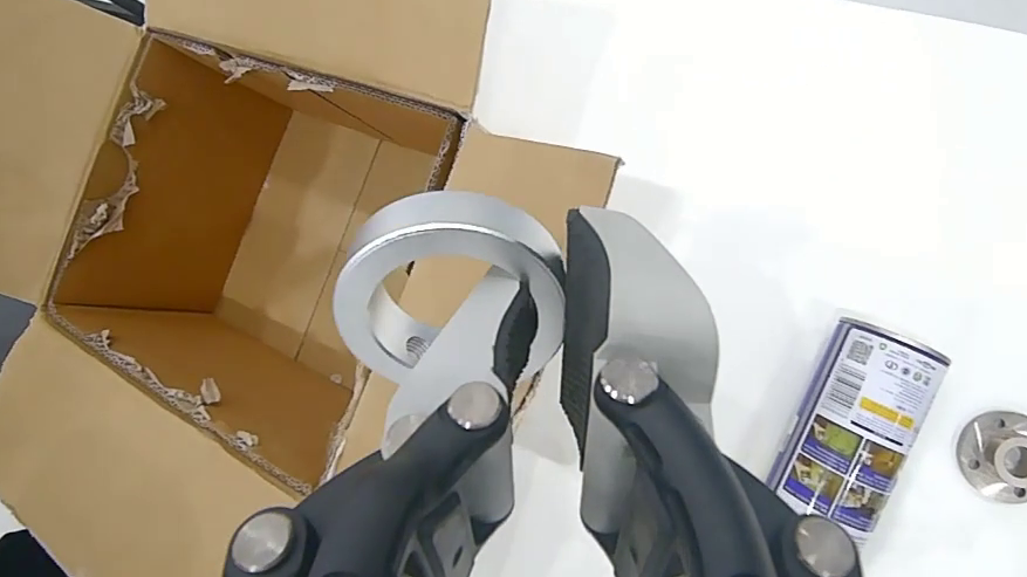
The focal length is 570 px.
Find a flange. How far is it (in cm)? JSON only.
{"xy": [1006, 458], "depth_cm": 33.9}
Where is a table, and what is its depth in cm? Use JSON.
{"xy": [1001, 191], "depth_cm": 37.1}
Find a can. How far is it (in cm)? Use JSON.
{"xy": [861, 427], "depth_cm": 32.1}
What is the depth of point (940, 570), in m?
0.35
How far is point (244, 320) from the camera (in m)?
0.54
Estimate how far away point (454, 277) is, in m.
0.30
